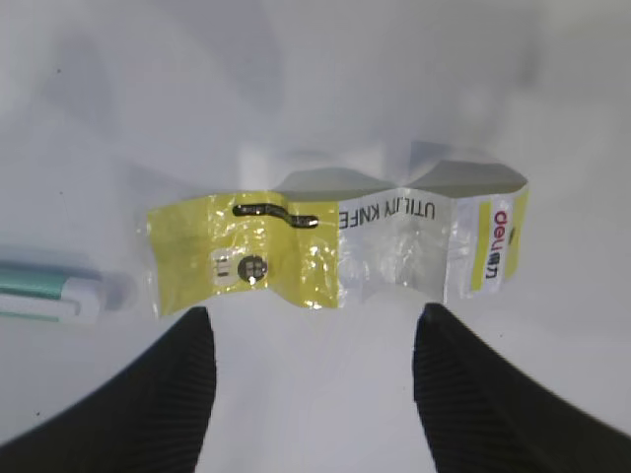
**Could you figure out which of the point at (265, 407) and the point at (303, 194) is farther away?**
That would be the point at (265, 407).

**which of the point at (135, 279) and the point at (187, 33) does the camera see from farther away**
The point at (135, 279) is more distant.

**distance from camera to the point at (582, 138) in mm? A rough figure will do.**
About 181 mm.

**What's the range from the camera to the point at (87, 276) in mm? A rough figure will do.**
It's 171 mm away.

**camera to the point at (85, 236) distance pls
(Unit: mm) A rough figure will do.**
It's about 166 mm away.

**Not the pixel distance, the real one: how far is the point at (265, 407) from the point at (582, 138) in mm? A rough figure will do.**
They're about 162 mm apart.

